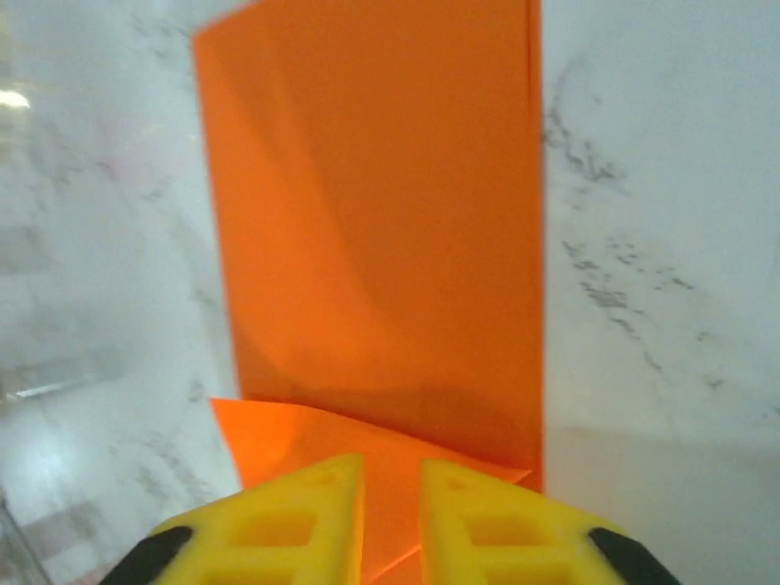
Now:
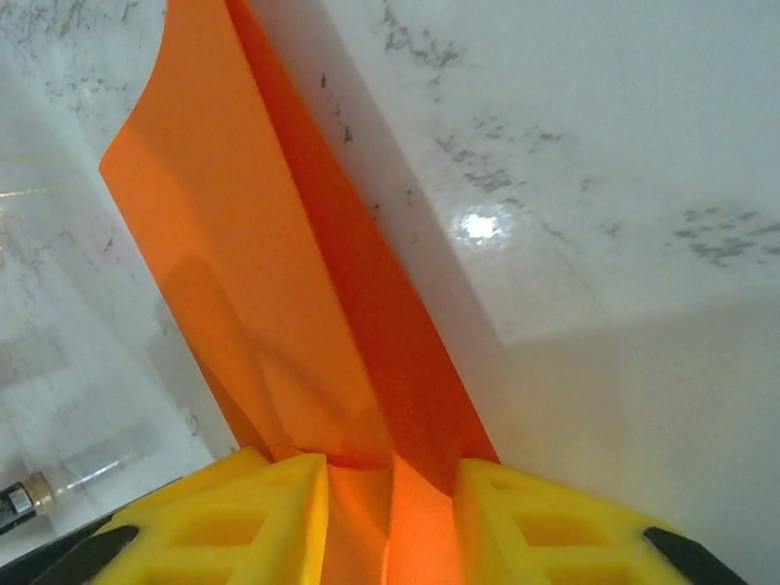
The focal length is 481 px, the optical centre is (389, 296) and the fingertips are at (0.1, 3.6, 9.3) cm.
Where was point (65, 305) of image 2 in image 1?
[80, 230]
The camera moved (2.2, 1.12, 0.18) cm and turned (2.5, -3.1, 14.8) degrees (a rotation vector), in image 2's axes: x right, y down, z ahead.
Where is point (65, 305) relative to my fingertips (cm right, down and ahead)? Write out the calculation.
Match in image 1: (80, 230)
Lens distortion: small
With the camera's turn undone = (80, 230) rotated by (-2.5, 3.1, -14.8) degrees = (112, 328)
Shift in x = 112 - 65 = 47 px
Pixels from centre = 112 - 389 = -277 px
Depth = (focal length * move right - pixels from centre * move ahead) / shift = (481 * 2.2 - (-277) * 0.18) / 47 = (1058.2 - (-49.86)) / 47 = 1108.06 / 47 = 23.6 cm
Right of the camera ~ -16.1 cm
Down from the camera ~ 0.4 cm
Offset = (right, down, depth) - fingertips = (-16.1, 0.4, 23.6) - (0.1, 3.6, 9.3) = (-16.2, -3.2, 14.3) cm
Between the fingers? no
